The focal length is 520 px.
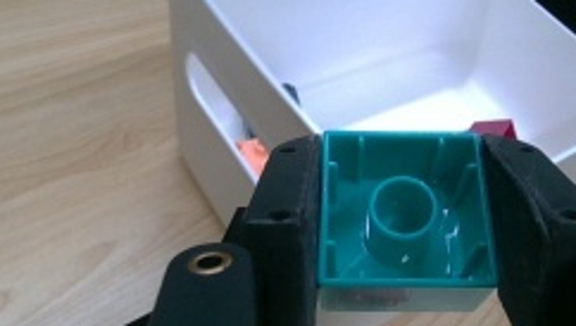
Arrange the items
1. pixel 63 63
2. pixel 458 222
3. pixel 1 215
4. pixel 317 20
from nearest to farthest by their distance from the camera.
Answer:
1. pixel 458 222
2. pixel 1 215
3. pixel 317 20
4. pixel 63 63

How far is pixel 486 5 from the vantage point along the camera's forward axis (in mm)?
371

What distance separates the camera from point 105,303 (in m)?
0.266

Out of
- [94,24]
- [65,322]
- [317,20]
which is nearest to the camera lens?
[65,322]

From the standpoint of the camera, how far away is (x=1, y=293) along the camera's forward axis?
261mm

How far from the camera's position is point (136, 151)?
322mm

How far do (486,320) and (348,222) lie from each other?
230 millimetres

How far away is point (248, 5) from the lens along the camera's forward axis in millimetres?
285

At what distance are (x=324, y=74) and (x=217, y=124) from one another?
157 millimetres

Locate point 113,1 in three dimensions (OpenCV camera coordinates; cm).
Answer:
(-12.9, -12.1, 39.9)

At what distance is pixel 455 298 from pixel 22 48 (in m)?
0.346

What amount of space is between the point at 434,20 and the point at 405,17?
1.08 inches

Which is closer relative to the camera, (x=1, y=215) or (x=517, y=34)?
(x=1, y=215)

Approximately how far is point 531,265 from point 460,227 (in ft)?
0.077

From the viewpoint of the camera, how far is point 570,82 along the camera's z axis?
1.100 ft

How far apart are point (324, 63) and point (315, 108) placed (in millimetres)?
35

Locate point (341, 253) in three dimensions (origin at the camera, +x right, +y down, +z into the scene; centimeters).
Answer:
(1.0, 1.7, 9.6)

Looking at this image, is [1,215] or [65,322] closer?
[65,322]

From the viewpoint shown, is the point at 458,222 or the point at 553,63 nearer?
the point at 458,222

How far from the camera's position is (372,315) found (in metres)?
0.239

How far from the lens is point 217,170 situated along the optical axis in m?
0.255

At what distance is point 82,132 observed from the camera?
1.062 ft

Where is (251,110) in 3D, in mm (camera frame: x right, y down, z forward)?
(-13, -19, 187)
